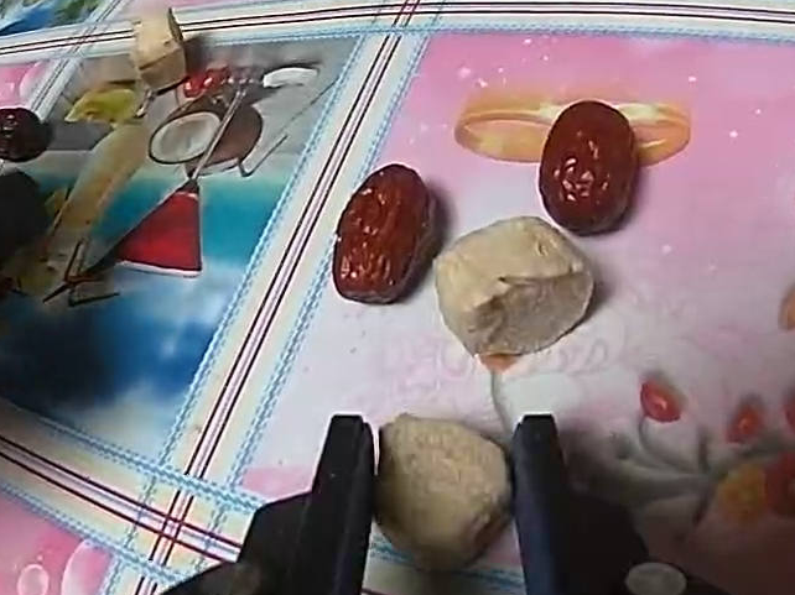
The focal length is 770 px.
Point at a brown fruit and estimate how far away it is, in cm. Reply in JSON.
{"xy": [591, 161], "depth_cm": 14.5}
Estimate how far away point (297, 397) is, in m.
0.150
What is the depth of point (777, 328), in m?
0.129
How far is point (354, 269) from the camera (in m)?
0.151
